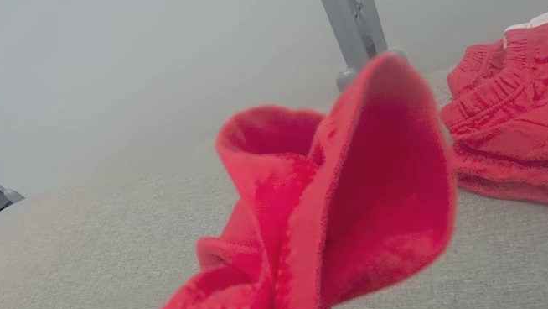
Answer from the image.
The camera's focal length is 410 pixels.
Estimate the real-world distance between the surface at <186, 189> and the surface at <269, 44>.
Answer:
Approx. 0.363 m
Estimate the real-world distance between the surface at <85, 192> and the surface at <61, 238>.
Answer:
Approx. 0.084 m
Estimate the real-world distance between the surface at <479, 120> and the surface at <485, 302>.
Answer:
Approx. 0.105 m
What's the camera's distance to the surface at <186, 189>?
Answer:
Approx. 0.419 m
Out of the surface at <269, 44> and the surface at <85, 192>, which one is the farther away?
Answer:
The surface at <269, 44>
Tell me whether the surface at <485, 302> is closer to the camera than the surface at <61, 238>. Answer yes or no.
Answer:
Yes
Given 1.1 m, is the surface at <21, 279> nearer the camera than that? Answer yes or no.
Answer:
Yes
